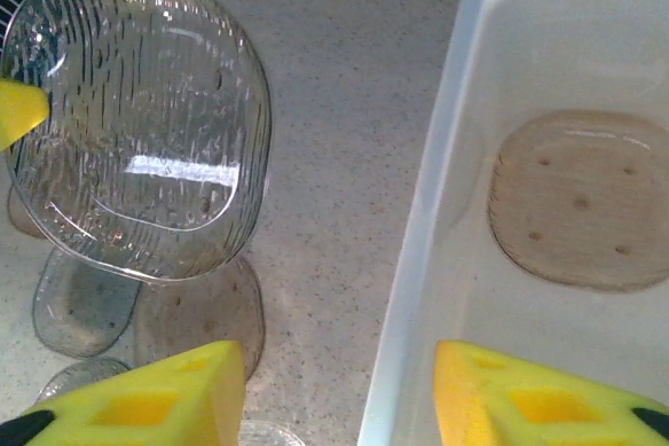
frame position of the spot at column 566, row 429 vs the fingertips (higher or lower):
lower
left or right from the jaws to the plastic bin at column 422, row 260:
right
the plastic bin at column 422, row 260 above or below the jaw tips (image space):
above
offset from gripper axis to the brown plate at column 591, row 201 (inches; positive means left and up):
[-8.1, -3.5]
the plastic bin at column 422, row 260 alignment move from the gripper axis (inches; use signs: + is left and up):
[-1.7, -2.1]
